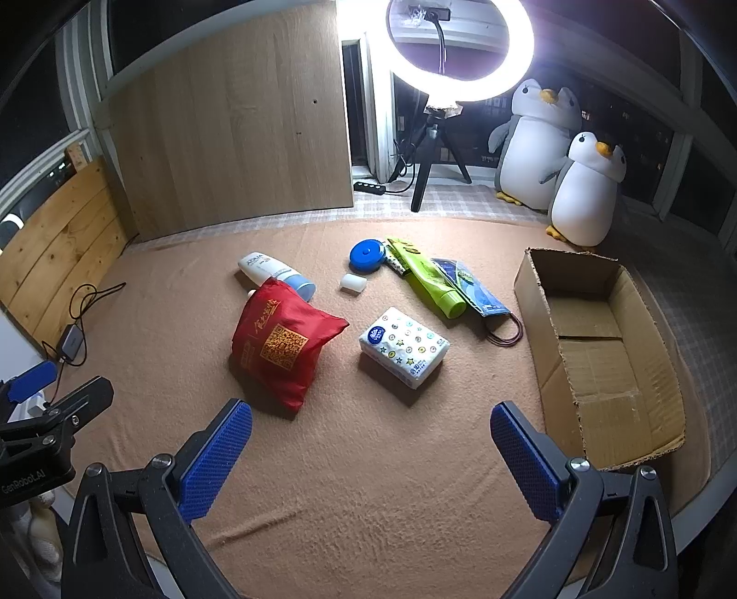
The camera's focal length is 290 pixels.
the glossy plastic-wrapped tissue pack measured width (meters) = 0.08
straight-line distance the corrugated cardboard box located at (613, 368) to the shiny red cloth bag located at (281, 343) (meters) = 0.37
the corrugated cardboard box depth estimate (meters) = 0.24
